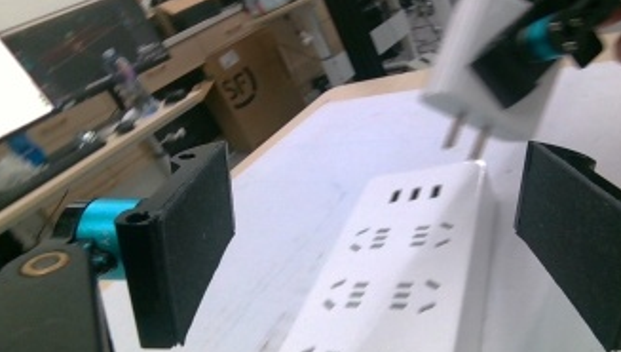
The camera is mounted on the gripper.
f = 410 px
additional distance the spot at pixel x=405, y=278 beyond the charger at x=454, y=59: 52mm.
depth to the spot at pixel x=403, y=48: 2711mm.
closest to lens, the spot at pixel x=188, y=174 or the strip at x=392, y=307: The spot at pixel x=188, y=174.
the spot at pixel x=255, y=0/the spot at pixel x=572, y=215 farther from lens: The spot at pixel x=255, y=0.
